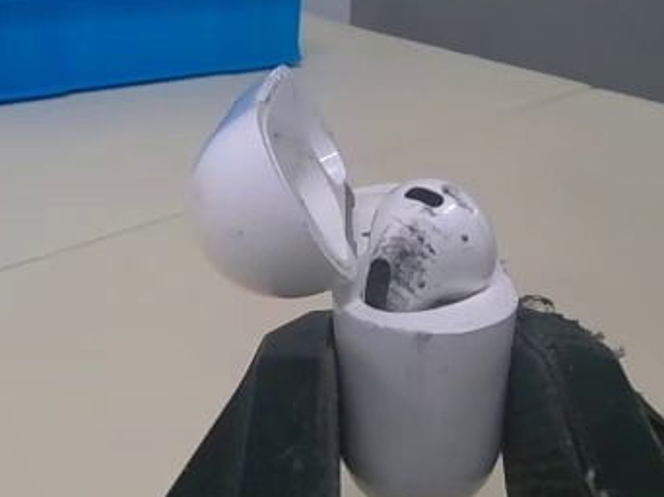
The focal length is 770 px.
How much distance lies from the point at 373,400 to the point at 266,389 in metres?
0.01

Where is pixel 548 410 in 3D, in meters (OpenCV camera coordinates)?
(0.020, 0.015, 0.070)

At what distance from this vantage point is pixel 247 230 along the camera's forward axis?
0.249ft

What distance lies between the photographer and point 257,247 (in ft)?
0.25

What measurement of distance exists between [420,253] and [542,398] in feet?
0.06

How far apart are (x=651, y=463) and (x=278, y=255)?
39 millimetres

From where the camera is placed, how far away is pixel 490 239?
81mm

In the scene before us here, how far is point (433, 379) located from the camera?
0.08 metres

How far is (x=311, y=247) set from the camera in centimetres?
7.6

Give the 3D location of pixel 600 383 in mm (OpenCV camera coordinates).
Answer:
(26, 13, 72)

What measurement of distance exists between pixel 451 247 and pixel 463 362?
0.038 feet

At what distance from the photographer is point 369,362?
0.08m

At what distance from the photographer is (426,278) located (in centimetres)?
7.7

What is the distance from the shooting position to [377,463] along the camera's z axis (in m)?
0.08

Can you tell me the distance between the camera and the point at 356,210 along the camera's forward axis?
8.3 cm

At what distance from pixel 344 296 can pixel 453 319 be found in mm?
12

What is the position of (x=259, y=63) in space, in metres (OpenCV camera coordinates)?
(-0.061, -0.155, 0.652)
